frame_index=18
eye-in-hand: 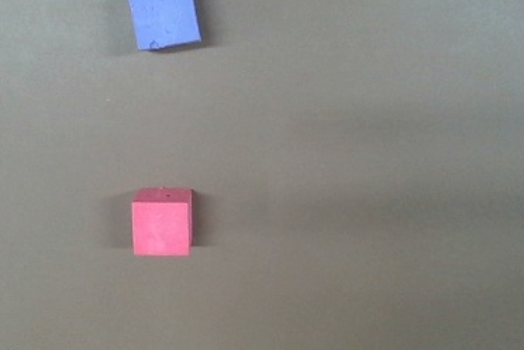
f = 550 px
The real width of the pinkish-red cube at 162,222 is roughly 6.4 centimeters.
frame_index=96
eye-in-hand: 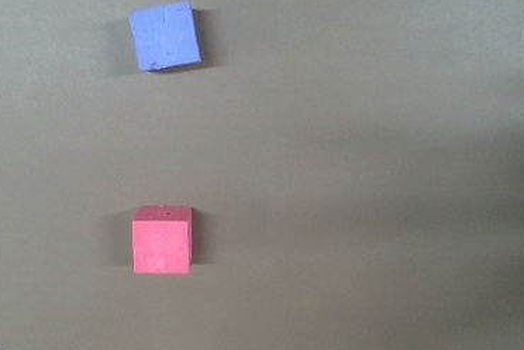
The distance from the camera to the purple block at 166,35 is 54.1 centimeters.
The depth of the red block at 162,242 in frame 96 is 58.6 centimeters.
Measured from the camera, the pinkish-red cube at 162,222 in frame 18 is 58.1 centimeters away.
